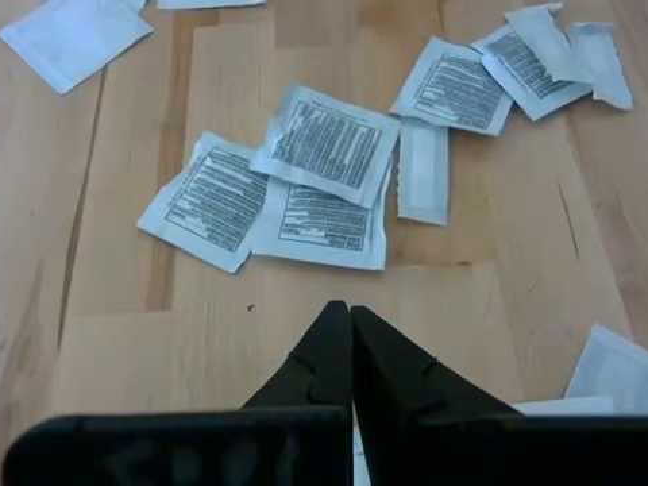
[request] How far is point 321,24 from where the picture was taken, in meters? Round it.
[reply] 0.23 meters.
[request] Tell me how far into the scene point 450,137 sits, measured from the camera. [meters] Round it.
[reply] 0.20 meters.
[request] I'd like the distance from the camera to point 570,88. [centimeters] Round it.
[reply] 20 centimeters.
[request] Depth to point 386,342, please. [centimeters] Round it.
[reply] 8 centimeters.
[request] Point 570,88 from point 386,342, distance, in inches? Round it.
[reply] 7 inches.
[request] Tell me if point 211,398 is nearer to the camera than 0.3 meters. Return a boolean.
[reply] True
